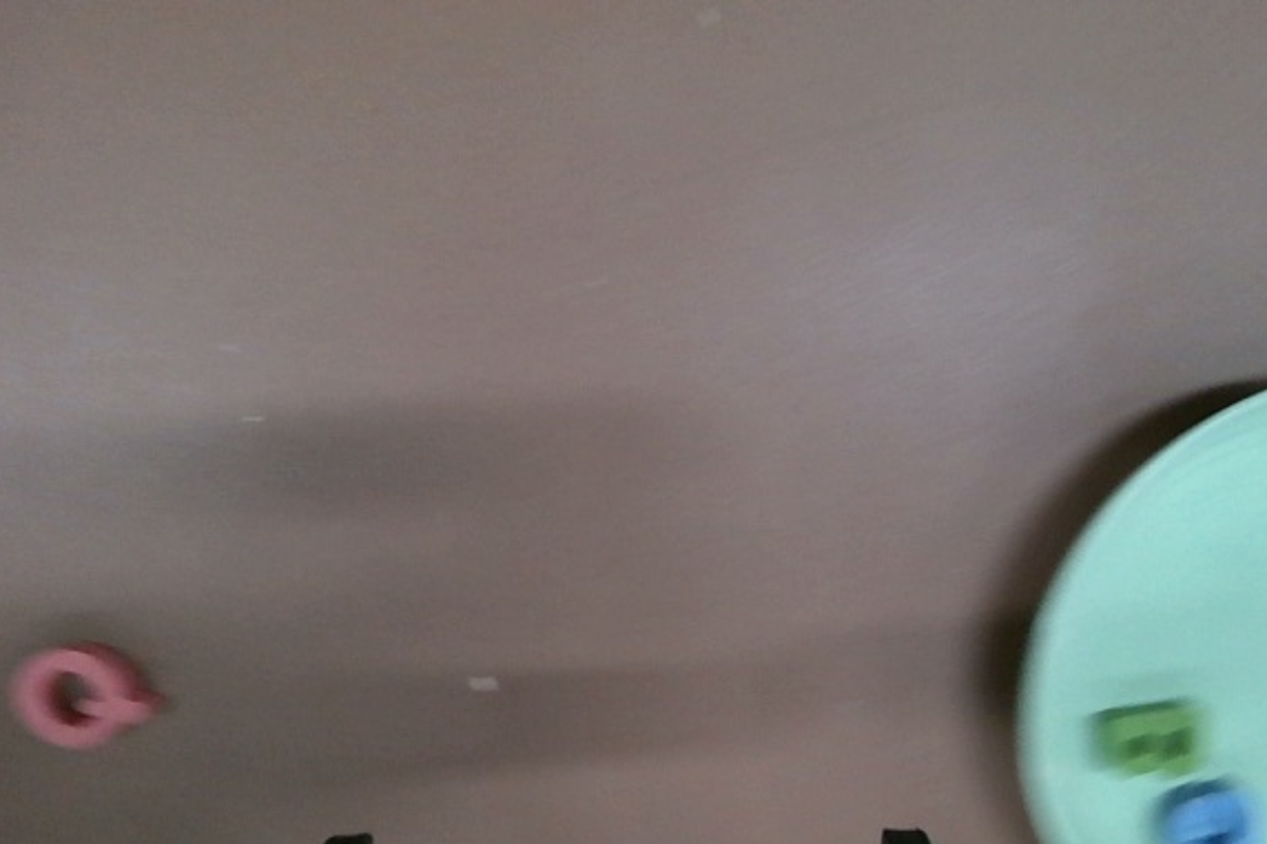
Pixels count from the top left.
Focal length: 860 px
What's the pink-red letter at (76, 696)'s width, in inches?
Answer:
About 1.5 in.
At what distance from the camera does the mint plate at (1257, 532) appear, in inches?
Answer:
I'd estimate 10.6 in.
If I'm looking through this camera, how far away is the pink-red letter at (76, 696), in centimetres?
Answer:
Around 27.3 cm.
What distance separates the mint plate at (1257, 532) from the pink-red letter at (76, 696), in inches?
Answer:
Just about 15.0 in.
